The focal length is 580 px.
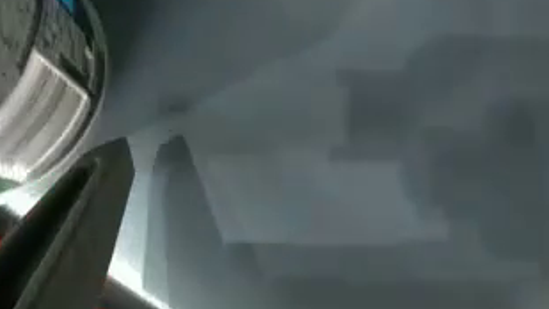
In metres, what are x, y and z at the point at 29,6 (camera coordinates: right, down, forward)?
(-0.045, -0.027, 0.114)

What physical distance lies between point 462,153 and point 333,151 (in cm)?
3.7

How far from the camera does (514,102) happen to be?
16.8cm

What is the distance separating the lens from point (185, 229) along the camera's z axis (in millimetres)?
156

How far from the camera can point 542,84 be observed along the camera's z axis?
0.555 feet

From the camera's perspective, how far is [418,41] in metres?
0.169

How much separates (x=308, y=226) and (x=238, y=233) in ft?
0.061

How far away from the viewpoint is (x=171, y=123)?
161 mm

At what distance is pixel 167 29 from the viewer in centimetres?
16.6

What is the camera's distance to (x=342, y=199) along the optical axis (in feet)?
0.524

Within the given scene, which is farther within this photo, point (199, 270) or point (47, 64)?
point (199, 270)

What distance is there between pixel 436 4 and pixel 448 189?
55 millimetres

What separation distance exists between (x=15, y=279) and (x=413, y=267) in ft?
0.337

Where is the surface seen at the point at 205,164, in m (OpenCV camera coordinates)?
(-0.018, 0.003, 0.159)

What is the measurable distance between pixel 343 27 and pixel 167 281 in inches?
3.37

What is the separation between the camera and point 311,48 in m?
0.167

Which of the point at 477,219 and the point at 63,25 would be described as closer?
the point at 63,25

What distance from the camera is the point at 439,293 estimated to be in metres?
0.157

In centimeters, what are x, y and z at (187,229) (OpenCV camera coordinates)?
(-2.2, 2.0, 15.6)

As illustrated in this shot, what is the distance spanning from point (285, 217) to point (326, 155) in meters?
0.021
